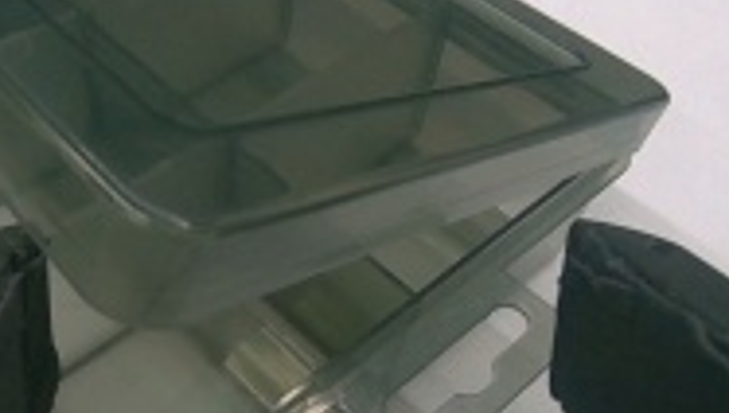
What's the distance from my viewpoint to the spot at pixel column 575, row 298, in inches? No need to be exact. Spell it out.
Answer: Four inches
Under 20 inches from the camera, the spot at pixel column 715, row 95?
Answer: Yes
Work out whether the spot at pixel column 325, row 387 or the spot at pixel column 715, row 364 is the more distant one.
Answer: The spot at pixel column 325, row 387
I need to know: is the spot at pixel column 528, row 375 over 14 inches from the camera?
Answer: No
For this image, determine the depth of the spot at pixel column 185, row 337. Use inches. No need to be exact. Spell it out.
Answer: Seven inches
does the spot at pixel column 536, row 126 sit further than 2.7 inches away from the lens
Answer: Yes
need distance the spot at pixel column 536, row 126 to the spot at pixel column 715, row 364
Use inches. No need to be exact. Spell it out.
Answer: Three inches
